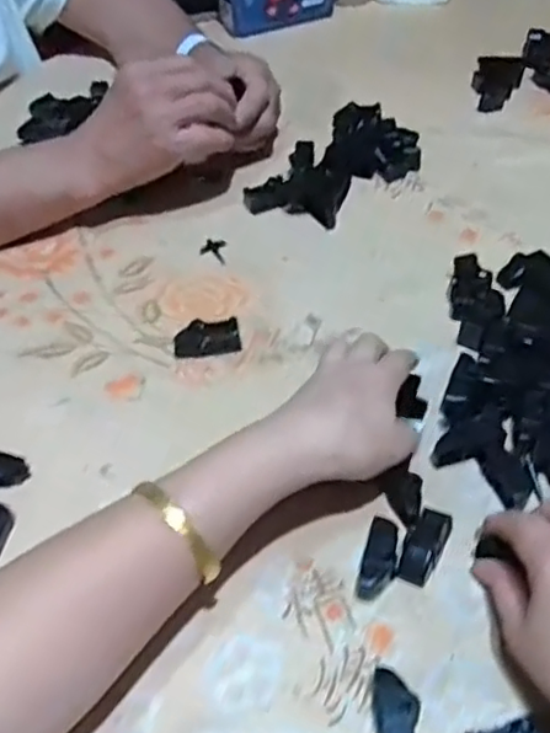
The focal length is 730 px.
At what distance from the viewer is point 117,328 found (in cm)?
57.0

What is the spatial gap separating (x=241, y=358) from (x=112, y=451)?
4.50 inches

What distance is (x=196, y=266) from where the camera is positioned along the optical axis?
619mm

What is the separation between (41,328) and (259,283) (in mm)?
172

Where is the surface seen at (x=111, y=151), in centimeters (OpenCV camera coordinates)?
(-13.5, -17.7, 63.0)

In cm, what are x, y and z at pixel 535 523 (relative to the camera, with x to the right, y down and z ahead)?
(12.6, 7.5, 34.4)

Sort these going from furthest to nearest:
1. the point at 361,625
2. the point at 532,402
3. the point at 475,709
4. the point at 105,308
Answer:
1. the point at 105,308
2. the point at 532,402
3. the point at 361,625
4. the point at 475,709

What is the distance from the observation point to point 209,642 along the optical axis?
0.375m

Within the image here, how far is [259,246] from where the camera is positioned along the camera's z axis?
2.083 feet

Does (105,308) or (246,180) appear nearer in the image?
(105,308)

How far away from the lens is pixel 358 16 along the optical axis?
40.46 inches

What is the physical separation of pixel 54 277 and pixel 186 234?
118 millimetres

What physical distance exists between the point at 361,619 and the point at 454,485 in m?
0.107

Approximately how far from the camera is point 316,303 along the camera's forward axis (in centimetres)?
57.3

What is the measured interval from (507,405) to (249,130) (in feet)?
1.237

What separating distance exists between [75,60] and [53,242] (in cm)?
45.6

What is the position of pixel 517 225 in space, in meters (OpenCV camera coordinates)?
(0.203, -0.117, 0.617)

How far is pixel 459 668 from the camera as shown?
13.94 inches

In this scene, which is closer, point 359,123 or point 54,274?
point 54,274

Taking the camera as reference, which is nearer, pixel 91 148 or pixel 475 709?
pixel 475 709

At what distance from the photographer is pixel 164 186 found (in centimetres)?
73.0

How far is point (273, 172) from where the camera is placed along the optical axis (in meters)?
0.701

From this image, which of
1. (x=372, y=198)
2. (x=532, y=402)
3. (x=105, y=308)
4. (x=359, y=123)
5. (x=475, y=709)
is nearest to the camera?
(x=475, y=709)
